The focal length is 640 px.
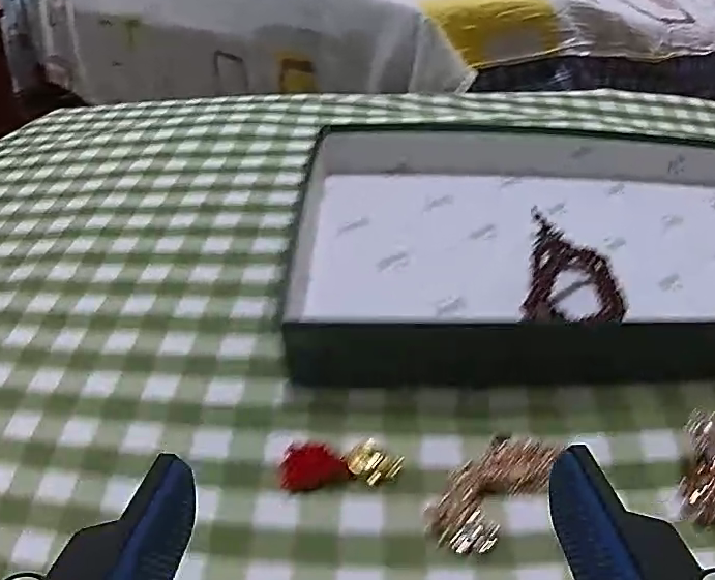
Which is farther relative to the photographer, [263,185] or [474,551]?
[263,185]

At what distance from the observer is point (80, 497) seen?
21.0 centimetres

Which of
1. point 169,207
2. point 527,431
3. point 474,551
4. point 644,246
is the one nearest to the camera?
point 474,551

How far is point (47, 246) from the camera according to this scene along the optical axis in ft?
1.177

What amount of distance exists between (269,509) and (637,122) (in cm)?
53.0

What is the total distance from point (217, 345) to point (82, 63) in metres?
1.551

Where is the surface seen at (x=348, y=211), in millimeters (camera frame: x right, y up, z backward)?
(-6, 47, -378)

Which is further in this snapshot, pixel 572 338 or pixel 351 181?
pixel 351 181

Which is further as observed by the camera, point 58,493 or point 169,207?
point 169,207

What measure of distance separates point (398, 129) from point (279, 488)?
26.4 cm

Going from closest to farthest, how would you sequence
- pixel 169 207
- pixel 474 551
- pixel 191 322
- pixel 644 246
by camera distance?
1. pixel 474 551
2. pixel 191 322
3. pixel 644 246
4. pixel 169 207

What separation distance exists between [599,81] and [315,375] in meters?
0.782

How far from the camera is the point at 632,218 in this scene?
1.211 ft

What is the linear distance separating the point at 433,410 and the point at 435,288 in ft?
0.263

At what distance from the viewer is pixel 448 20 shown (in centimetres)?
64.4

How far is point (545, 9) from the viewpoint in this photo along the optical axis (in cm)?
72.4

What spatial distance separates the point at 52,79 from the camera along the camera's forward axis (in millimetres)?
1793

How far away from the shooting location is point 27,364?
27.0 centimetres

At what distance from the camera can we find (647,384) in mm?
253

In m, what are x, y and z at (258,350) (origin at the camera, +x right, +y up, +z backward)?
(-0.044, -0.027, -0.278)

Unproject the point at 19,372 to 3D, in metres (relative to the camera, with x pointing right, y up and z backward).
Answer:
(-0.159, -0.038, -0.266)

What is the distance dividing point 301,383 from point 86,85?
1592 mm

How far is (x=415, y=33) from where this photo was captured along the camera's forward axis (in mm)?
643
